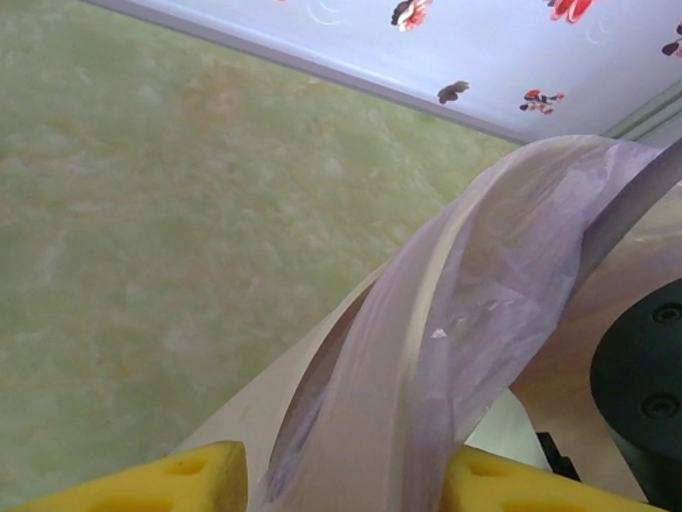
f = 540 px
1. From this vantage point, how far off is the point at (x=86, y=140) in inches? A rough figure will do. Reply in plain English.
The depth is 16 inches.
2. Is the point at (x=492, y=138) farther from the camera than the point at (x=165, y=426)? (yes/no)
yes
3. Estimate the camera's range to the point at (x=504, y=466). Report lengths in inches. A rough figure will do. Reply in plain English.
It's roughly 3 inches from the lens.
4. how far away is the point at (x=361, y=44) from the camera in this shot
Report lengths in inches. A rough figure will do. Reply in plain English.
The camera is 23 inches from the point at (x=361, y=44).
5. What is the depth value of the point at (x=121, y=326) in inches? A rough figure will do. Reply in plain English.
I'd say 14 inches.
